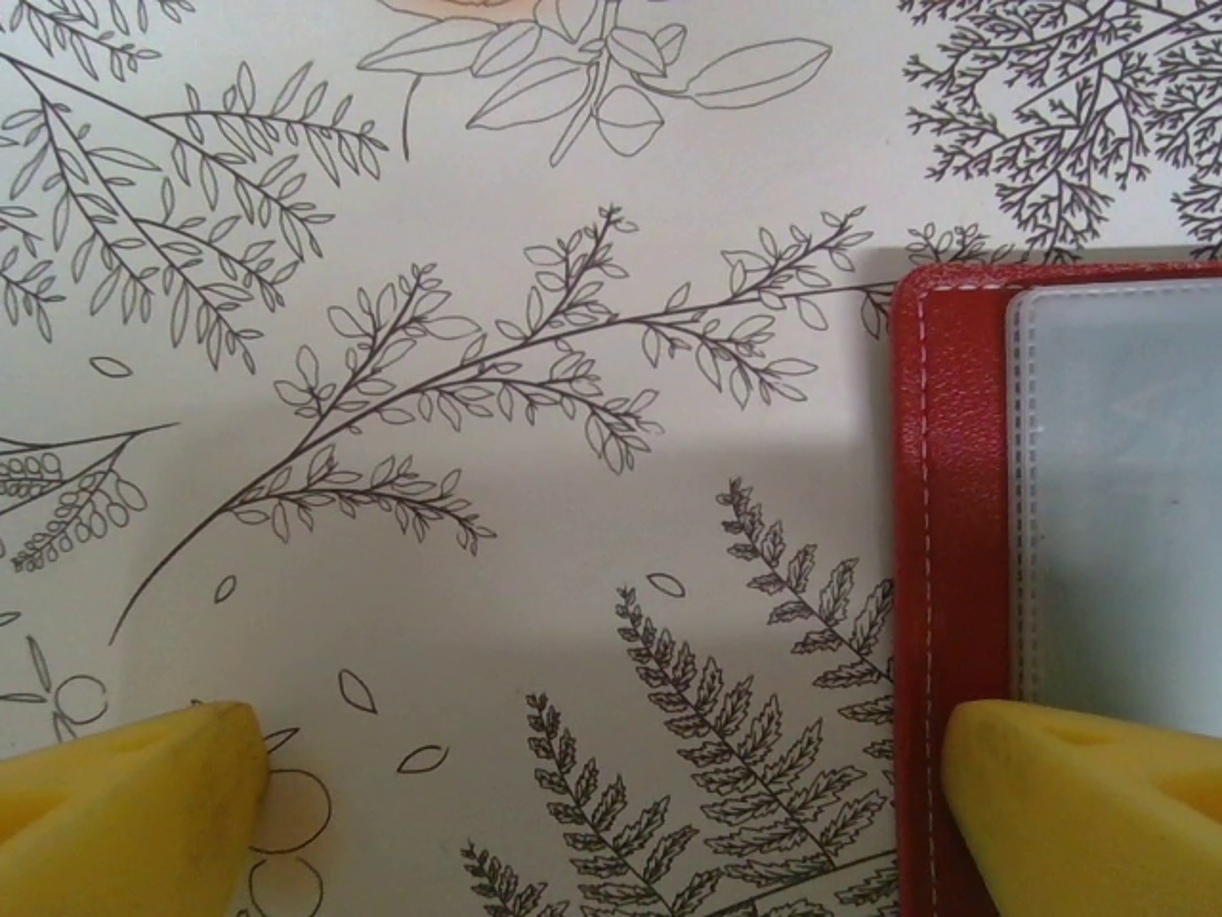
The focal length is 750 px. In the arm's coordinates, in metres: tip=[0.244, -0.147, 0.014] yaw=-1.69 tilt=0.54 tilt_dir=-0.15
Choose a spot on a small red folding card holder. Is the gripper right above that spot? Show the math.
Small red folding card holder: at (948, 314)
Where the gripper would land: (631, 726)
Offset right in the image ≈ 0.040 m
Offset up in the image ≈ 0.051 m
Image right, in the arm's axes = (cos(yaw), sin(yaw)) = (cos(-1.69), sin(-1.69)) = (-0.119, -0.993)
Image up, in the arm's axes = (-sin(yaw), cos(yaw)) = (0.993, -0.119)
Move = offset right × image right + offset up × image up = 0.040 × (-0.119, -0.993) + 0.051 × (0.993, -0.119) = (0.046, -0.046) m
Target = tip + move = (0.244, -0.147) + (0.046, -0.046) = (0.290, -0.193) m
Length of the move = √(0.046² + (-0.046)²) = 0.065 m
Lined up (within 0.02 m)? 0.065 ≥ 0.02, so no
